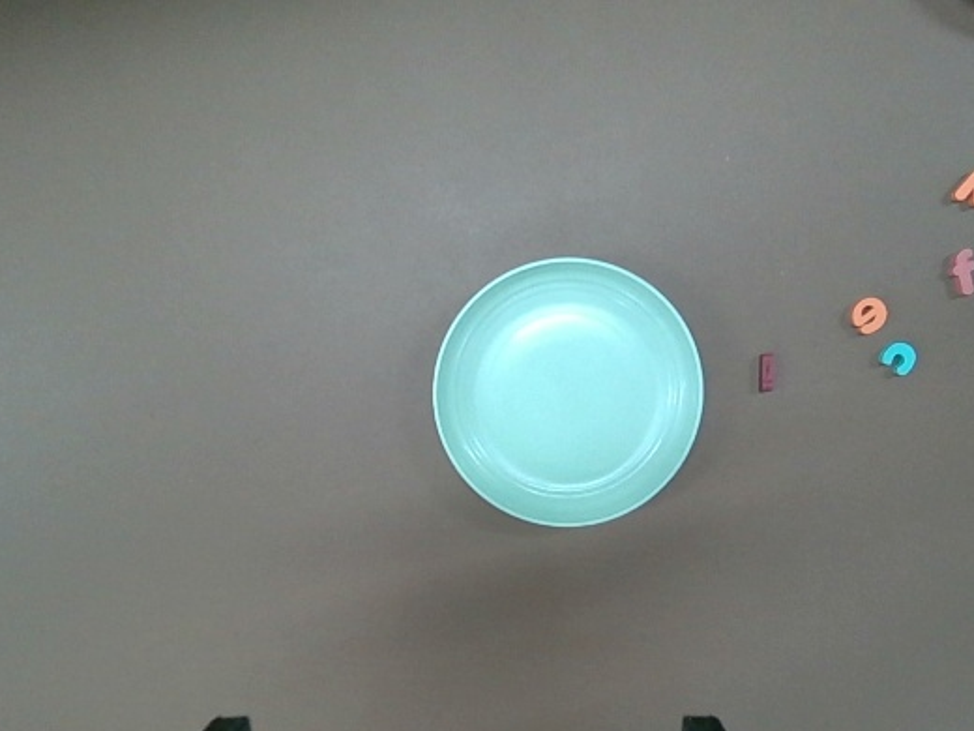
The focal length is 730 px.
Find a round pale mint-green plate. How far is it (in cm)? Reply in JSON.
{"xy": [570, 385], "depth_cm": 54.9}
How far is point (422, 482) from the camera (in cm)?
56.9
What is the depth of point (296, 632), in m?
0.591
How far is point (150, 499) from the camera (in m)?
0.573
